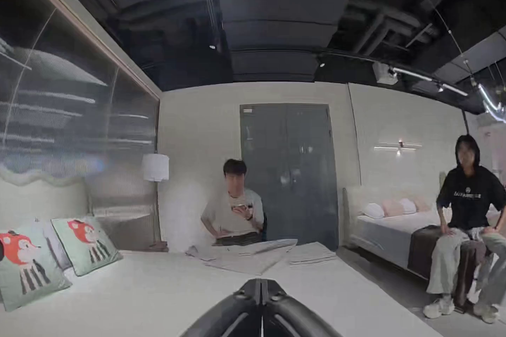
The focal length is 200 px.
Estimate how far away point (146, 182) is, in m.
2.532
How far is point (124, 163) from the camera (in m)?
2.014
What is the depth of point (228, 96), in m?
2.949
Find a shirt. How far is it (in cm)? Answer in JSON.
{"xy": [218, 213], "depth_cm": 175.2}
